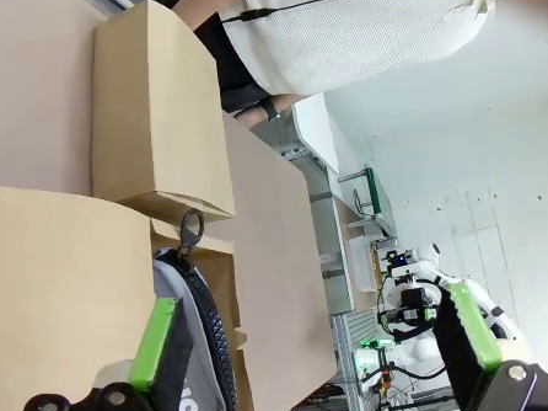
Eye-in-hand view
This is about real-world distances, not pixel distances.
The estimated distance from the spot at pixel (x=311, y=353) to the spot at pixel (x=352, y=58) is 0.678 metres.
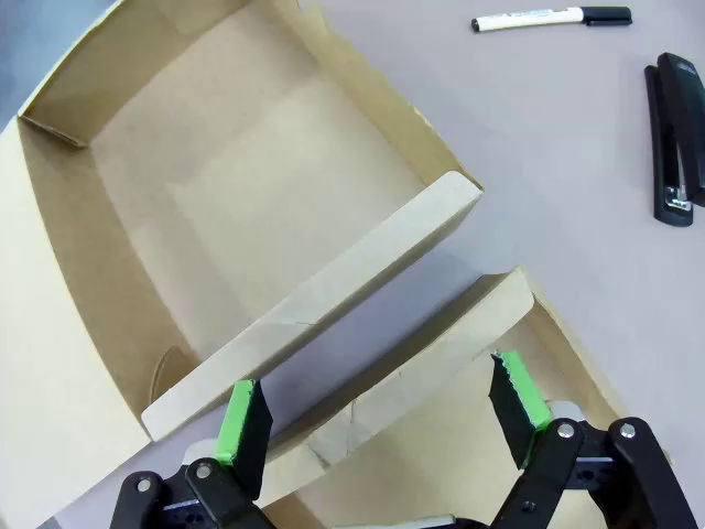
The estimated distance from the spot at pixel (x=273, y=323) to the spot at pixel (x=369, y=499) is 0.156 metres.
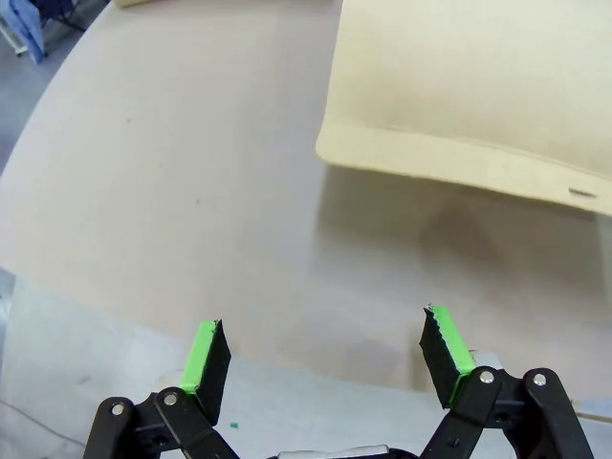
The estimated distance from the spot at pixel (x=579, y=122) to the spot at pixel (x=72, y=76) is 0.391 metres.
